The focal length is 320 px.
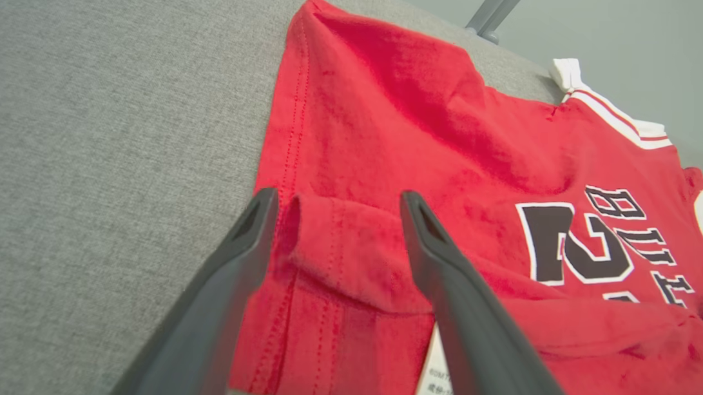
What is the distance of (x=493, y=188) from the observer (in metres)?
0.18

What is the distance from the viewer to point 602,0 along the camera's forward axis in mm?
531

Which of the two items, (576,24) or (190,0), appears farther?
(576,24)

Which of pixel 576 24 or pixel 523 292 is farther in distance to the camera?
pixel 576 24

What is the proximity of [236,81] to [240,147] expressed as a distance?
0.133 ft

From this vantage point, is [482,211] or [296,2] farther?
[296,2]

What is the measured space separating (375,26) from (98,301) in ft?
0.57

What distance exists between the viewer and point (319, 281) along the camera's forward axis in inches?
4.52

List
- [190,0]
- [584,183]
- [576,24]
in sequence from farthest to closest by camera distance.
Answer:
1. [576,24]
2. [584,183]
3. [190,0]

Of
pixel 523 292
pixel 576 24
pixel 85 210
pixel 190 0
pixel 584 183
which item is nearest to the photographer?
pixel 85 210

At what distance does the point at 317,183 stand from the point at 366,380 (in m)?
0.08

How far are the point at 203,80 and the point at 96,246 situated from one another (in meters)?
0.09

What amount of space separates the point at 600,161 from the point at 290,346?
9.97 inches

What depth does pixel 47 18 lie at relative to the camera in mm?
130

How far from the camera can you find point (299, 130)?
5.92 inches

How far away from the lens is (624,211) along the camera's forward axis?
21.9 cm

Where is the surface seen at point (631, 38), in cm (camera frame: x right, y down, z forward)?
(53.0, -30.0, 58.4)

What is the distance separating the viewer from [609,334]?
5.50 inches

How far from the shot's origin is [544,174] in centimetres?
18.3

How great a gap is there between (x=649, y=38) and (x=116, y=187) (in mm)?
857

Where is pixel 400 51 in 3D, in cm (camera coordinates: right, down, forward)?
(2.6, -7.9, 16.6)

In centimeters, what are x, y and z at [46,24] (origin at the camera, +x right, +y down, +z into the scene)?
(-14.6, -8.2, 12.8)

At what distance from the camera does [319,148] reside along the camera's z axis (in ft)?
0.48
